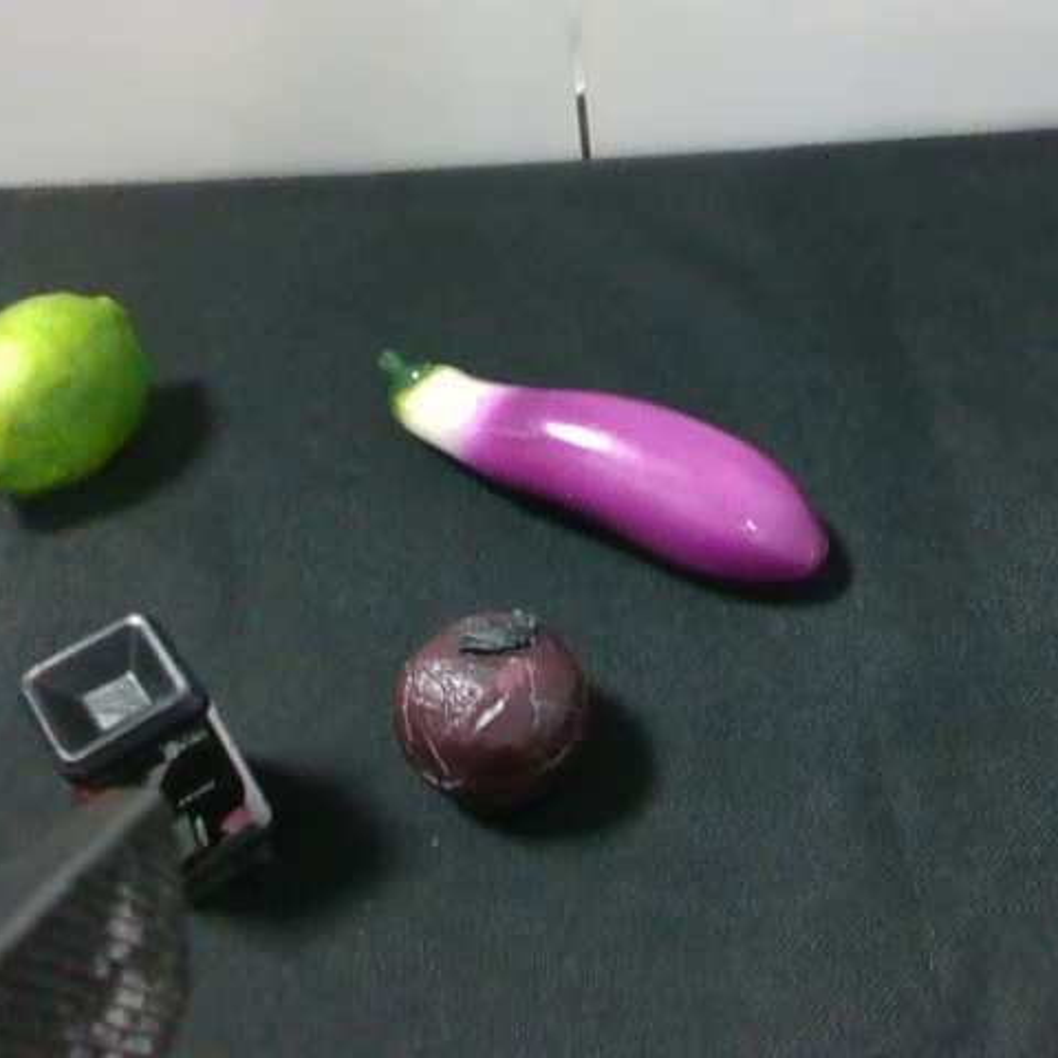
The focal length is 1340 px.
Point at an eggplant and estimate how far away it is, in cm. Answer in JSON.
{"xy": [640, 468], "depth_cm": 46.0}
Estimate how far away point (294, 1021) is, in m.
0.38
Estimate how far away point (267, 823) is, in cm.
40.7
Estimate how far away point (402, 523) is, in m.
0.50
